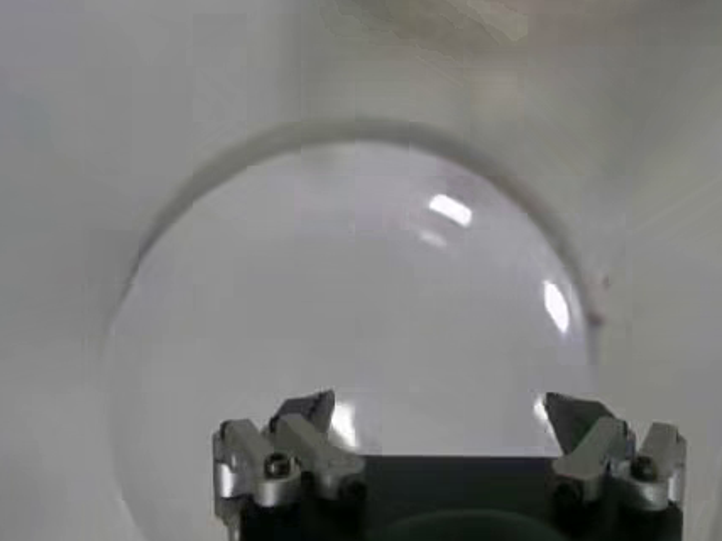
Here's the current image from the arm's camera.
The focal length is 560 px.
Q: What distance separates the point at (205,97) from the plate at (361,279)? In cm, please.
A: Around 15.4 cm
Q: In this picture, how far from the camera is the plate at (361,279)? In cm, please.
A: Around 37.3 cm
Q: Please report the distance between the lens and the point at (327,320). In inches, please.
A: Around 14.7 in
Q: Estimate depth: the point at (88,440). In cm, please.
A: Around 36.3 cm
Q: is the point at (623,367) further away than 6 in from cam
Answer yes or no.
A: Yes
